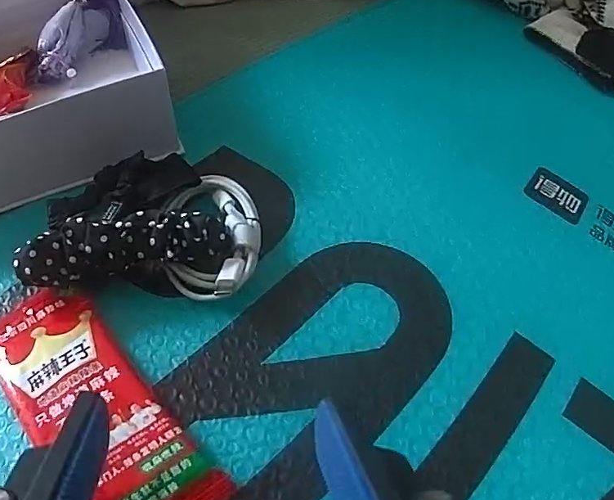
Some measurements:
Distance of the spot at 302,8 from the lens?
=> 46.8cm
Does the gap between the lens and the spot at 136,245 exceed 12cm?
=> yes
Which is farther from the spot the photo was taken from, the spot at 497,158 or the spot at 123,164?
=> the spot at 497,158
